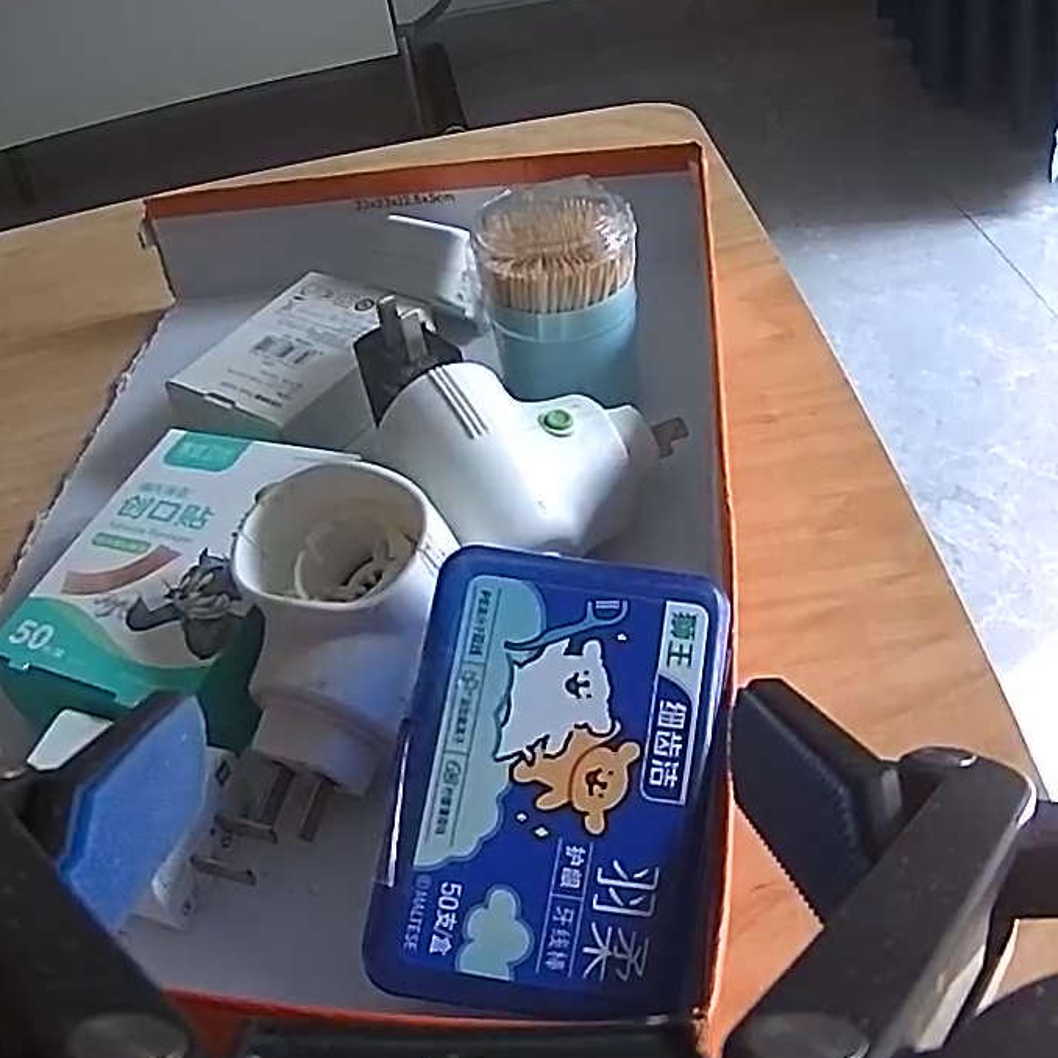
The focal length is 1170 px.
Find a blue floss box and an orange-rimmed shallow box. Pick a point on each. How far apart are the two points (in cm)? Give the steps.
Blue floss box: pixel (550, 879), depth ≈ 19.5 cm
Orange-rimmed shallow box: pixel (272, 943), depth ≈ 23.0 cm
Gap across the image ≈ 6.4 cm
Depth gap = 23.0 - 19.5 = 3.5 cm
Distance = √(gap across the image² + depth gap²) = √(6.4² + 3.5²) = 7.3 cm
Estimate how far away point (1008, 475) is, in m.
0.86
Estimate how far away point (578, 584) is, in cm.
22.2
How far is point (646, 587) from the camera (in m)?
0.22
